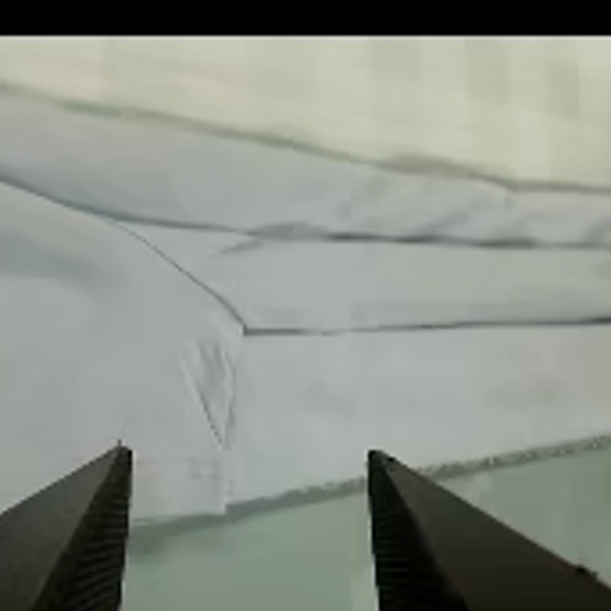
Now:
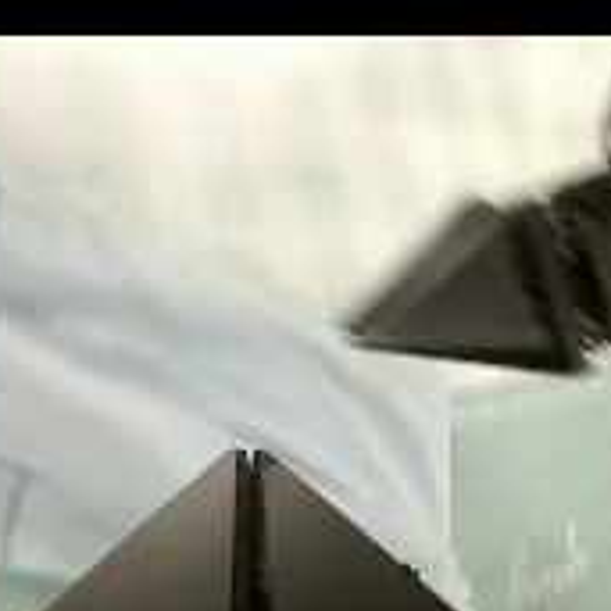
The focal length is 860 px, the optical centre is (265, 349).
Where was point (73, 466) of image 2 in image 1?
[192, 472]
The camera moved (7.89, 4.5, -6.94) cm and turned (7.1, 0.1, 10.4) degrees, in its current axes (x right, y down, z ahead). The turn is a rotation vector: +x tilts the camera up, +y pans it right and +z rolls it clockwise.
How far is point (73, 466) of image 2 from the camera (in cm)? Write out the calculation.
In image 1: (192, 472)
Lens distortion: small
With the camera's turn undone = (192, 472) rotated by (-7.1, -0.1, -10.4) degrees = (222, 594)
Disparity in x = 222 − 73 = 149 px
Pixels from centre = 222 − 265 = -43 px
Depth = (focal length × move right − pixels from centre × move ahead) / disparity = (860 × 7.89 − (-43) × (-6.94)) / 149 = (6785.4 − 298.42) / 149 = 6486.98 / 149 = 43.5 cm
